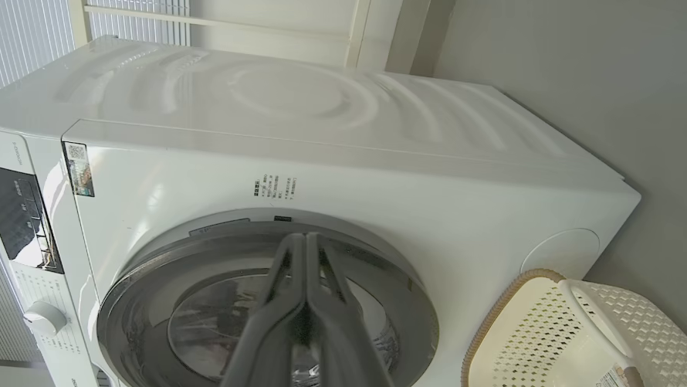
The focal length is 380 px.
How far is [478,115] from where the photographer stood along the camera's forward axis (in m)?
0.628

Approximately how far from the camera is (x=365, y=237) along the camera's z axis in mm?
447

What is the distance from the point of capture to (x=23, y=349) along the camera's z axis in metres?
1.670

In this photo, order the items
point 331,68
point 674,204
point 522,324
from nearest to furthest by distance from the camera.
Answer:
point 674,204
point 522,324
point 331,68

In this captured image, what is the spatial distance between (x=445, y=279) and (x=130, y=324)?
0.428 metres

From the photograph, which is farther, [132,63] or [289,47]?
[289,47]

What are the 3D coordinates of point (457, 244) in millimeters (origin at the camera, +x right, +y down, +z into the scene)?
(142, 64, 503)

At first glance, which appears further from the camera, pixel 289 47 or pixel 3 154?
pixel 289 47

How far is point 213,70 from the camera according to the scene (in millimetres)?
600

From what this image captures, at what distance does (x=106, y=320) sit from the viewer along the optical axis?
44.8cm

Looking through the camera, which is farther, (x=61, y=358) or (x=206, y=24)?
(x=206, y=24)

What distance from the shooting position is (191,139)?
1.320 ft

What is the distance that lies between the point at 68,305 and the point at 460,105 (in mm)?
681

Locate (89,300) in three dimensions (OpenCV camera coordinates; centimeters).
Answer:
(-35.5, 15.2, 48.3)

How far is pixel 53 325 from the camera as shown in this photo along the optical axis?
485 mm

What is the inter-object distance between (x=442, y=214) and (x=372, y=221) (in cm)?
8.4

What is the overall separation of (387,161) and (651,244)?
348mm

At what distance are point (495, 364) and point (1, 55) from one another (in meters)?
1.499

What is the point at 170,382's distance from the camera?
1.864 feet

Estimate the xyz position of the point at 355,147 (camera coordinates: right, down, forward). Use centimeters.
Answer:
(1.2, -5.5, 45.3)

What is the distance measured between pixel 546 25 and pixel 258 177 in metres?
0.613

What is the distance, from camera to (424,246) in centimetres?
49.8

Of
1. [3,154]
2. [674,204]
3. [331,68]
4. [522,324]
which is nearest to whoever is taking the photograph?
[3,154]
